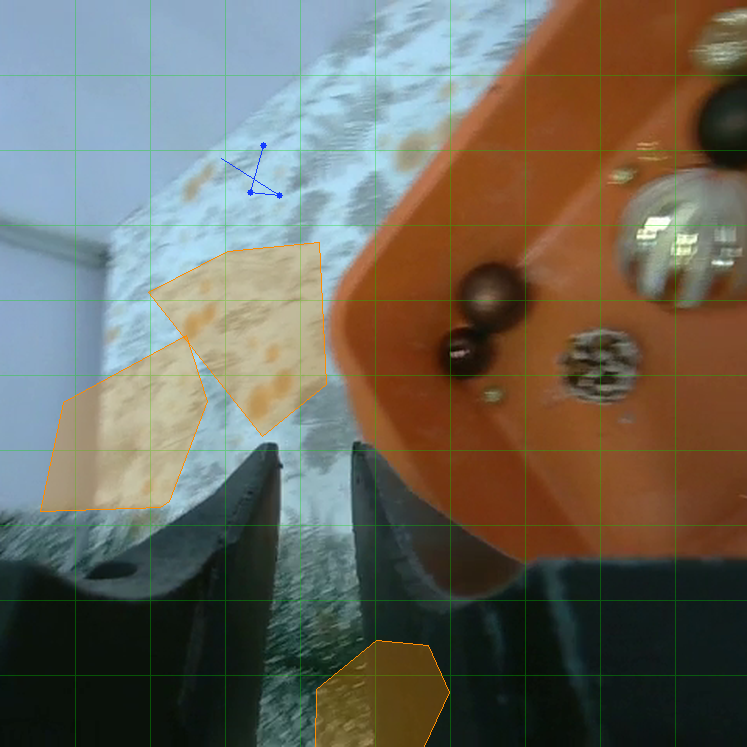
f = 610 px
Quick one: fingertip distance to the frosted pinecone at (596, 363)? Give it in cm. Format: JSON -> {"value_cm": 25.7}
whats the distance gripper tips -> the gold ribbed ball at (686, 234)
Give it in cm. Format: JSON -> {"value_cm": 24.8}
